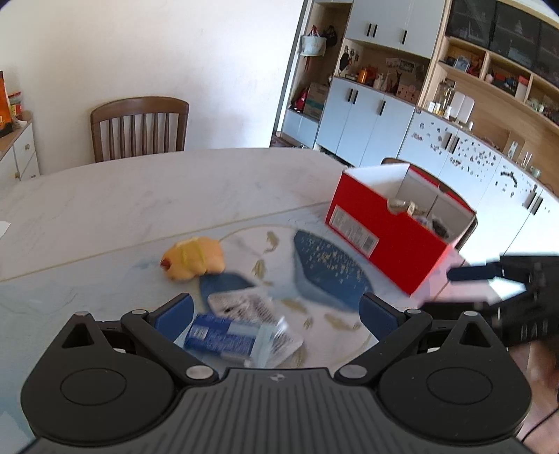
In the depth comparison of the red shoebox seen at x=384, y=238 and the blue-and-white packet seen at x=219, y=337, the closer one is the blue-and-white packet.
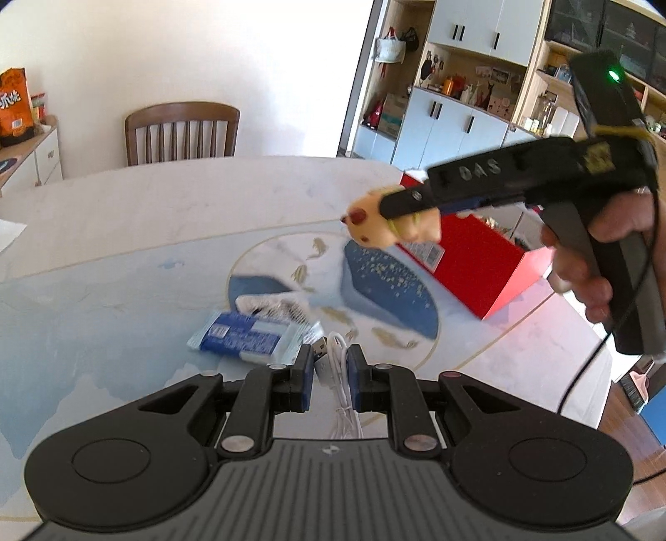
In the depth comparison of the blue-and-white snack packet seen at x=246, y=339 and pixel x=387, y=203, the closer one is pixel x=387, y=203.
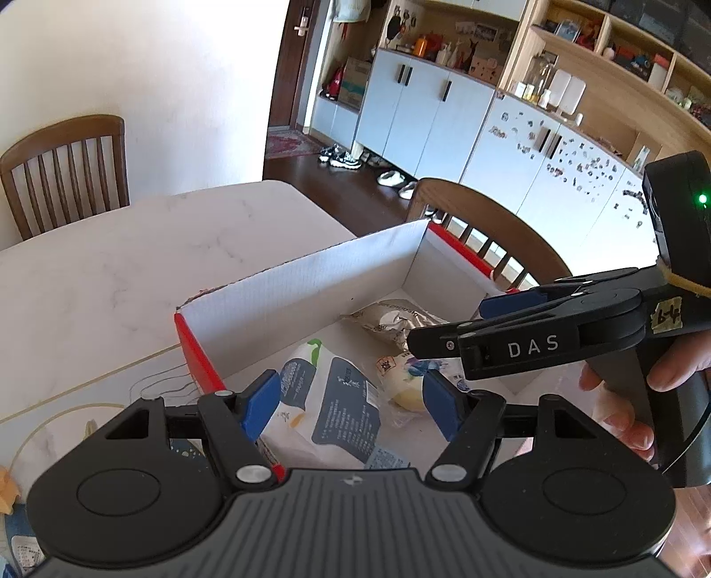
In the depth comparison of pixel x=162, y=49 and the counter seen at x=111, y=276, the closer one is the counter seen at x=111, y=276.
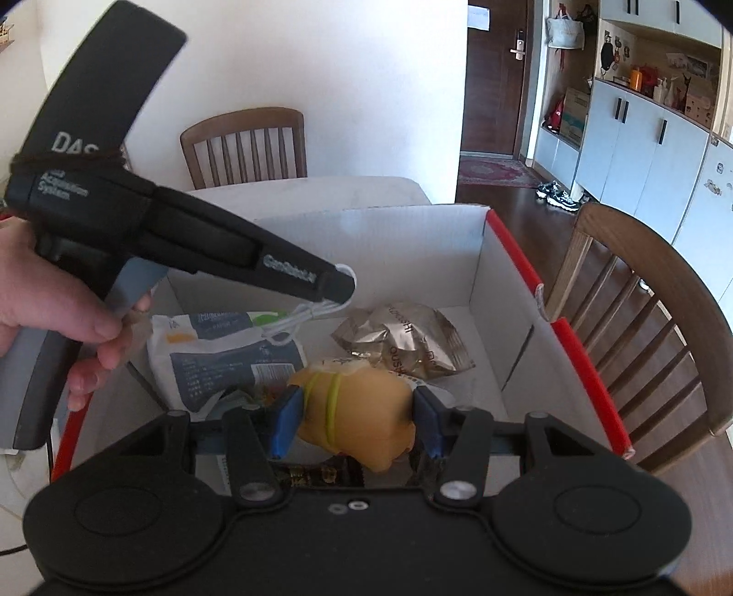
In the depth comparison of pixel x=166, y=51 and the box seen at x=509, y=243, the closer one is pixel x=166, y=51.
